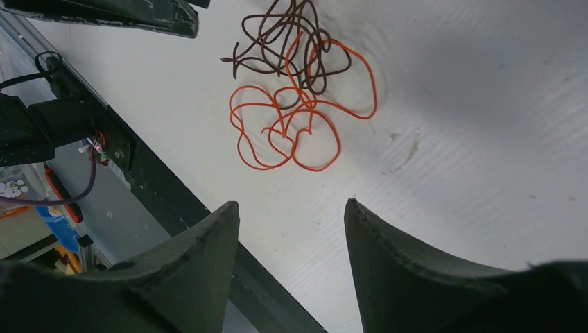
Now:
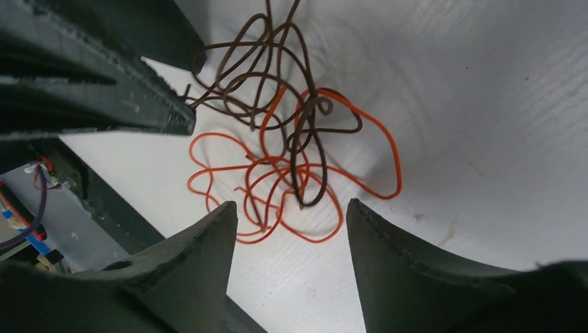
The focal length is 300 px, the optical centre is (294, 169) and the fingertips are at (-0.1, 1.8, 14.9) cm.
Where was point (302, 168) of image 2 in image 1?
[311, 104]
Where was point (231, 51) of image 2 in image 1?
[264, 20]
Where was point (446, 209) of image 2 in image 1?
[411, 127]
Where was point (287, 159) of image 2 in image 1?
[300, 102]
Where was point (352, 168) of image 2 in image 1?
[345, 101]
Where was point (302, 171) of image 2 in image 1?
[311, 108]
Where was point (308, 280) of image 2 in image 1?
[314, 213]
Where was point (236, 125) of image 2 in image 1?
[266, 81]
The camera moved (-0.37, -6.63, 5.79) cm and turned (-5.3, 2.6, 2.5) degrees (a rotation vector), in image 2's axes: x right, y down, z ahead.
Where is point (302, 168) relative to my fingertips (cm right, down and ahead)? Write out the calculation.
Match in image 1: (311, 104)
Lens distortion: small
With the camera's turn undone = (311, 104) rotated by (5.3, -2.6, -2.5) degrees = (294, 74)
Parallax in y = 74 - 168 = -94 px
Pixels from centre = 74 - 169 = -95 px
Depth = (focal length * move down - pixels from centre * move ahead) / parallax = (300 * (-6.63) - (-95) * 5.79) / (-94) = (-1989 - (-550.05)) / (-94) = -1438.95 / (-94) = 15.3 cm
Right of the camera = (x - centre x) * depth / focal length = (302 - 294) * 15.3 / 300 = 0.4 cm
Down from the camera = (y - centre y) * depth / focal length = (168 - 169) * 15.3 / 300 = -0.1 cm
Offset = (right, down, depth) - fingertips = (0.4, -0.1, 15.3) - (-0.1, 1.8, 14.9) = (0.5, -1.9, 0.4) cm
Would closing now pinch that exact spot? no
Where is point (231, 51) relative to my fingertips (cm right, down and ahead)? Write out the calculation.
Match in image 1: (264, 20)
Lens distortion: small
With the camera's turn undone = (264, 20) rotated by (5.3, -2.6, -2.5) degrees = (241, -16)
Parallax in y = -16 - 51 = -67 px
Pixels from centre = -16 - 169 = -185 px
Depth = (focal length * move down - pixels from centre * move ahead) / parallax = (300 * (-6.63) - (-185) * 5.79) / (-67) = (-1989 - (-1071.15)) / (-67) = -917.85 / (-67) = 13.7 cm
Right of the camera = (x - centre x) * depth / focal length = (231 - 294) * 13.7 / 300 = -2.9 cm
Down from the camera = (y - centre y) * depth / focal length = (51 - 169) * 13.7 / 300 = -5.4 cm
Offset = (right, down, depth) - fingertips = (-2.9, -5.4, 13.7) - (-0.1, 1.8, 14.9) = (-2.8, -7.2, -1.2) cm
Would closing now pinch that exact spot? no
